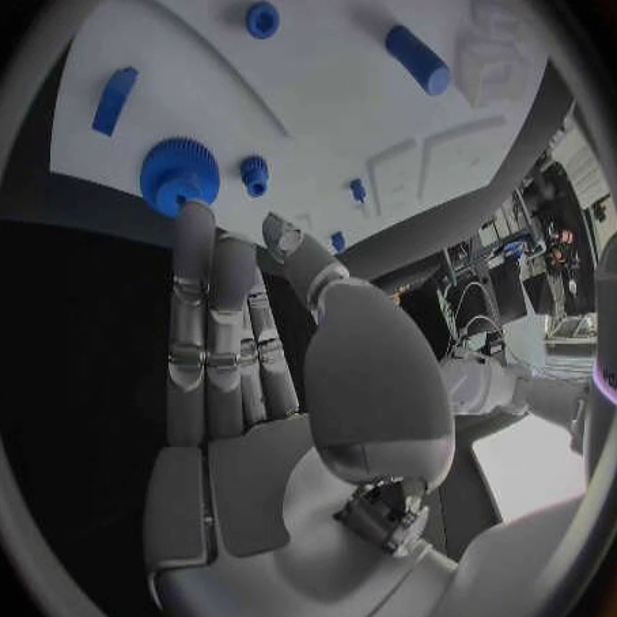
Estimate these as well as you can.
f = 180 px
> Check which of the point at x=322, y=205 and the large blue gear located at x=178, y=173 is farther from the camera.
the point at x=322, y=205
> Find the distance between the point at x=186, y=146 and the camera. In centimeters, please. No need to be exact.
~9 centimeters
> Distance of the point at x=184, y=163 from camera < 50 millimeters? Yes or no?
no
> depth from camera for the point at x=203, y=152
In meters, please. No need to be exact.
~0.10 meters
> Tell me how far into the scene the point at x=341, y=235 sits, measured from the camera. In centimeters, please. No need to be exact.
~27 centimeters
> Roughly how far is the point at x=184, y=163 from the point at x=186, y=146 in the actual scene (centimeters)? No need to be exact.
~1 centimeter
